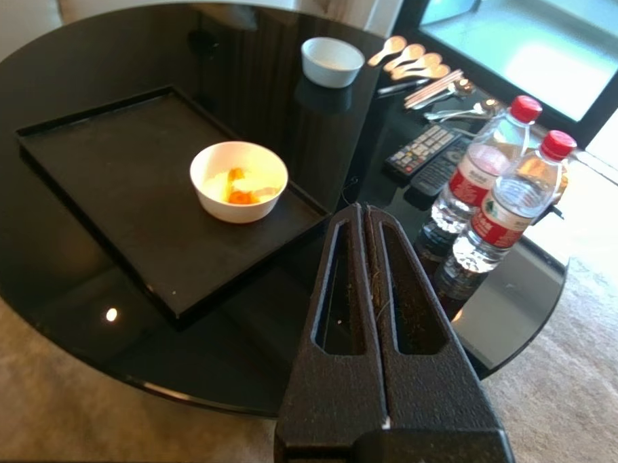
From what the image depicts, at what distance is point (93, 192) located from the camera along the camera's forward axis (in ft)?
1.83

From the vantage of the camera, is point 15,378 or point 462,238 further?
point 15,378

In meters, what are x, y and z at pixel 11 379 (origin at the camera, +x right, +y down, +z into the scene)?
(-0.538, 0.270, 0.807)

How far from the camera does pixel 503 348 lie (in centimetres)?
52.9

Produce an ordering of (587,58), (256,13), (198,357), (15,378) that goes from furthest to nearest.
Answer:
1. (587,58)
2. (256,13)
3. (15,378)
4. (198,357)

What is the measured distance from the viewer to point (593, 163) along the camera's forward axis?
5.710 ft

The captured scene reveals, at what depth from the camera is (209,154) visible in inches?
23.05

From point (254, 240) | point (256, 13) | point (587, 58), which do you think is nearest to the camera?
point (254, 240)

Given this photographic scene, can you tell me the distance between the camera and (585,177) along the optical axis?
166.3 centimetres

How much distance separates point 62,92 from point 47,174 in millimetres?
197

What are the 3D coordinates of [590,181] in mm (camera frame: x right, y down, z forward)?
(1105, -197, 1649)

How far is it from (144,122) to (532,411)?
99.7 centimetres

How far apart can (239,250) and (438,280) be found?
0.27 meters

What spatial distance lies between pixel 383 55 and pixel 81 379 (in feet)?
3.00

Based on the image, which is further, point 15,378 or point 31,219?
point 15,378

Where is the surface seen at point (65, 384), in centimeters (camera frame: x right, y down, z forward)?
(-44.8, 28.2, 81.7)

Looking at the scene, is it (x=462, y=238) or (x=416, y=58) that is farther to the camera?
(x=416, y=58)

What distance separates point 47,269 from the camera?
19.05 inches

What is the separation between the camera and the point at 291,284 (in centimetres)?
52.6

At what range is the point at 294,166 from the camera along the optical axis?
2.216 ft

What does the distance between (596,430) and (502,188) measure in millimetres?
807

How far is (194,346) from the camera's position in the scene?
1.491ft

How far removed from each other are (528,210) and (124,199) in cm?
49.5
